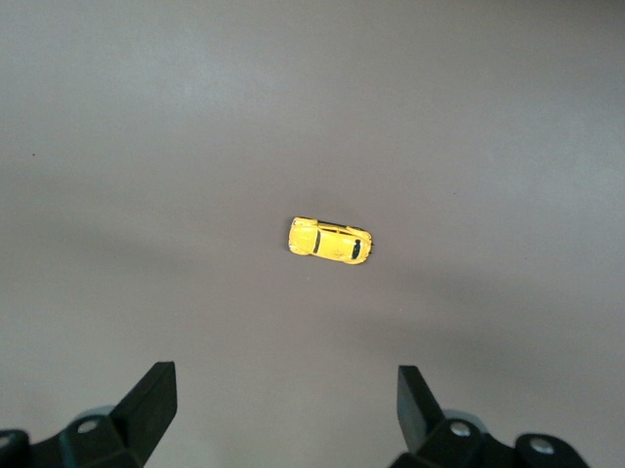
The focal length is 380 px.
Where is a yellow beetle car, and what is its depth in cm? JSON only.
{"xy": [330, 241], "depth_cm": 46.7}
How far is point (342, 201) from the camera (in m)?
0.493
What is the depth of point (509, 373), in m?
0.522
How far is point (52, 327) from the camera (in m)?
0.556
